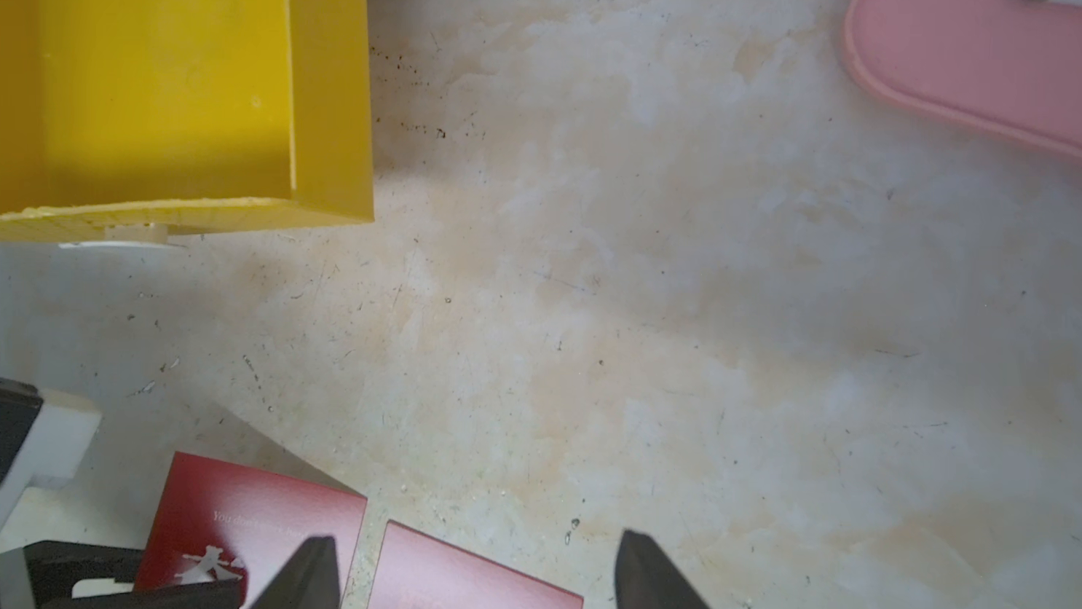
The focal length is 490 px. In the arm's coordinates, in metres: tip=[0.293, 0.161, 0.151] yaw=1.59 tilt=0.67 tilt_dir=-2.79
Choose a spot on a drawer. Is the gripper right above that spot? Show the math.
Drawer: at (116, 30)
Spot straight below the gripper: (558, 435)
Gap right in the image ≈ -0.194 m
Gap up in the image ≈ 0.173 m
Image right, in the arm's axes = (cos(yaw), sin(yaw)) = (cos(1.59), sin(1.59)) = (-0.019, 1.000)
Image up, in the arm's axes = (-sin(yaw), cos(yaw)) = (-1.000, -0.019)
Move = gap right · image right + gap up · image up = -0.194 · (-0.019, 1.000) + 0.173 · (-1.000, -0.019) = (-0.169, -0.197) m
New position = tip + move = (0.293, 0.161) + (-0.169, -0.197) = (0.124, -0.036) m
Length of the move = √((-0.169)² + (-0.197)²) = 0.260 m
Lined up (within 0.02 m)? 0.260 ≥ 0.02, so no
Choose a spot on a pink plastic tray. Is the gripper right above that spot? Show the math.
Pink plastic tray: at (925, 30)
Spot straight below the gripper: (558, 435)
Gap right in the image ≈ 0.161 m
Gap up in the image ≈ 0.165 m
Image right, in the arm's axes = (cos(yaw), sin(yaw)) = (cos(1.59), sin(1.59)) = (-0.019, 1.000)
Image up, in the arm's axes = (-sin(yaw), cos(yaw)) = (-1.000, -0.019)
Move = gap right · image right + gap up · image up = 0.161 · (-0.019, 1.000) + 0.165 · (-1.000, -0.019) = (-0.168, 0.158) m
New position = tip + move = (0.293, 0.161) + (-0.168, 0.158) = (0.125, 0.319) m
Length of the move = √((-0.168)² + 0.158²) = 0.231 m
Lined up (within 0.02 m)? 0.231 ≥ 0.02, so no
